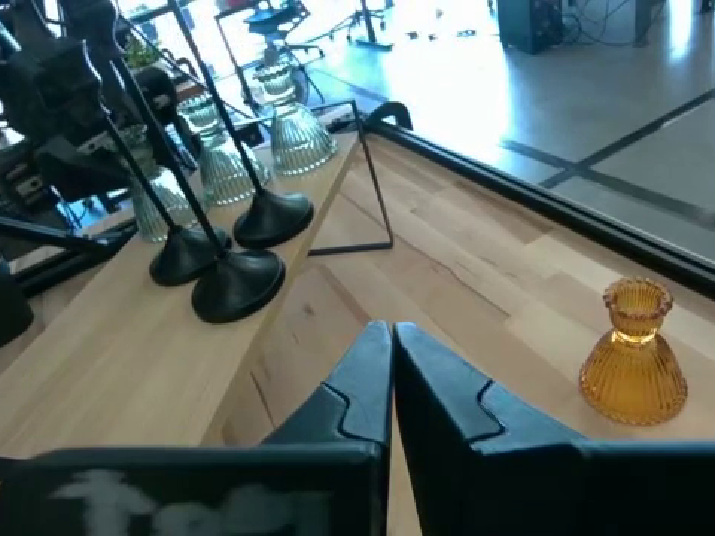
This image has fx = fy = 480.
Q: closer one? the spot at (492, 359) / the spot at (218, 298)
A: spot at (218, 298)
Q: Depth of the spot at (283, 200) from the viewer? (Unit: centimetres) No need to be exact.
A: 38
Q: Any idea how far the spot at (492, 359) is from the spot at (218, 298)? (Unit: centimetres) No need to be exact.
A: 23
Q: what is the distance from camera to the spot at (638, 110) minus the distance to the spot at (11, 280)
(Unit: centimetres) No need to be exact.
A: 169
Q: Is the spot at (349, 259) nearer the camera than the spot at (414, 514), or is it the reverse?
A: spot at (414, 514)
